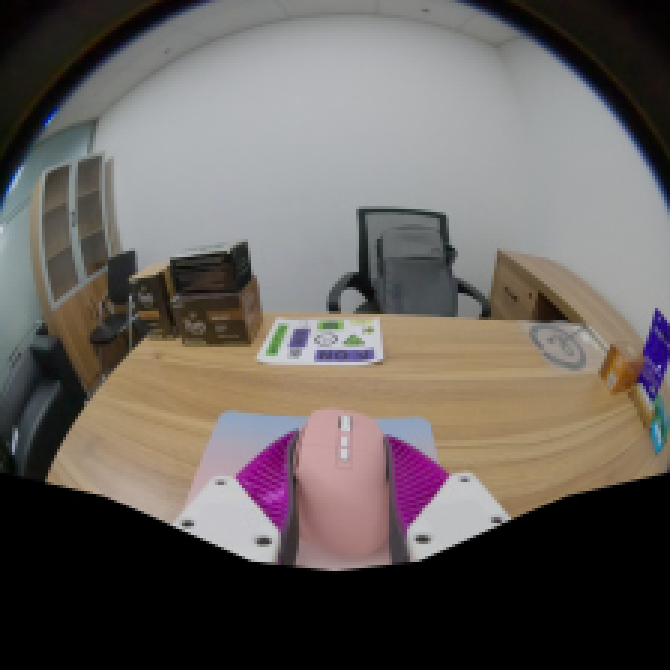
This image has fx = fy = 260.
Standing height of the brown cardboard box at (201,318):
96 mm
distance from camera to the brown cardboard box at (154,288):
425 mm
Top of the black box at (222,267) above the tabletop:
171 mm
